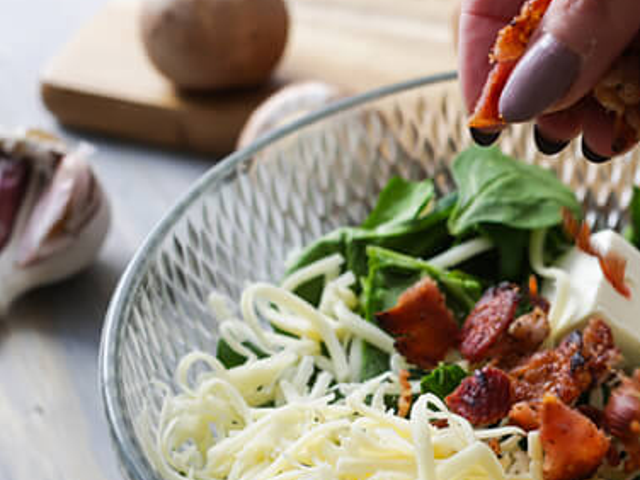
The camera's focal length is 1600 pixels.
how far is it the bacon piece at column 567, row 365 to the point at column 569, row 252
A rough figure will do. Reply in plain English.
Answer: 2 inches or so.
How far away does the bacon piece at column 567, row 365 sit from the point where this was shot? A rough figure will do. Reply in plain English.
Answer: 17 inches, roughly.
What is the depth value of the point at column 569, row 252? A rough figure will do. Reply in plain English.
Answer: It's roughly 19 inches from the lens.
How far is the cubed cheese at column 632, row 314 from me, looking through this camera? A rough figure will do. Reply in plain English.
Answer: About 18 inches from the camera.
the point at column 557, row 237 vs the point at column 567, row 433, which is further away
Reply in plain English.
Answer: The point at column 557, row 237 is further.
